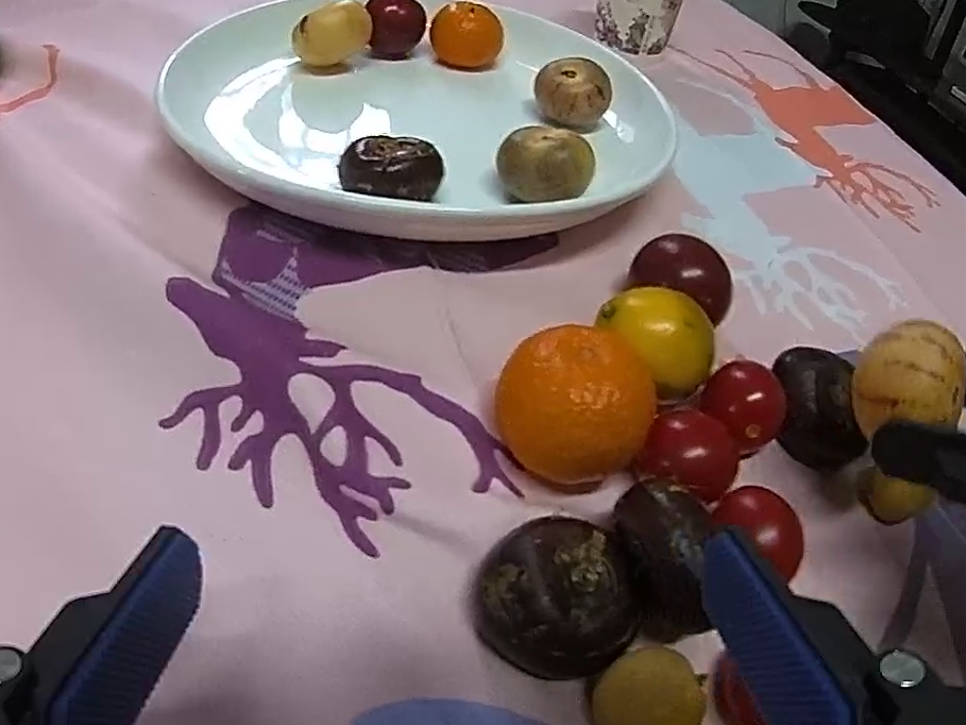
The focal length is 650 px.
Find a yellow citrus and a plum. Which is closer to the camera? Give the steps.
Yellow citrus: pixel (657, 339), depth ≈ 19.5 cm
Plum: pixel (680, 275), depth ≈ 22.3 cm
Depths: 19.5 < 22.3
Answer: yellow citrus
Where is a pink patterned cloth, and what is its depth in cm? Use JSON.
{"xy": [24, 366], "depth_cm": 18.8}
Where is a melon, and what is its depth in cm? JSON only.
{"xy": [909, 378], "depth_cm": 14.5}
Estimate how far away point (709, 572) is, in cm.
10.8
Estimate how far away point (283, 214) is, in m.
0.250
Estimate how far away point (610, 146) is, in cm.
31.6
